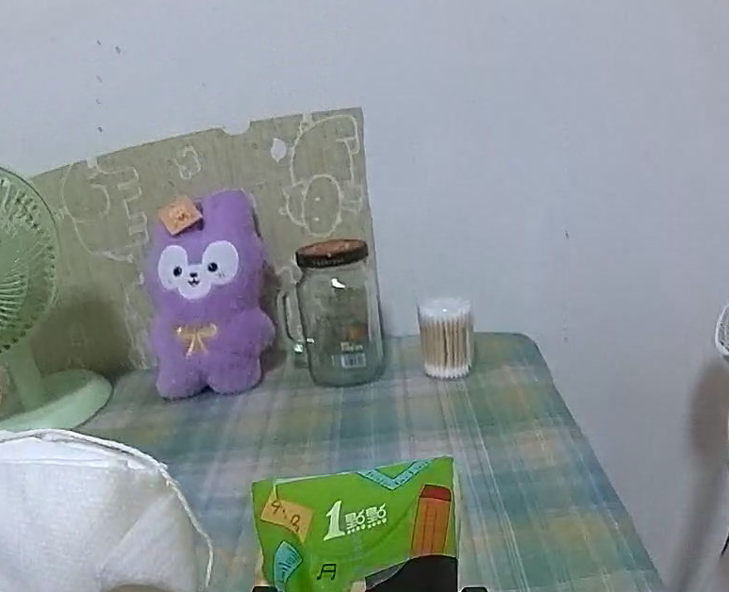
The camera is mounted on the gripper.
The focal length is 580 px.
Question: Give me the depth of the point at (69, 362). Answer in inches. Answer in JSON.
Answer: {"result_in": 28.3}

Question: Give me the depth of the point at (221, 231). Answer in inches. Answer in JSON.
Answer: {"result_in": 24.6}

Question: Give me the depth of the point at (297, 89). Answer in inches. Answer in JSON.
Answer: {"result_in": 24.8}

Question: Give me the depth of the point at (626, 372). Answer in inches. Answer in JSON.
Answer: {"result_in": 28.4}

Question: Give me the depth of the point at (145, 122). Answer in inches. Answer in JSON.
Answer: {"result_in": 25.0}

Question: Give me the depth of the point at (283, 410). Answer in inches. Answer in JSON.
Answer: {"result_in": 22.0}

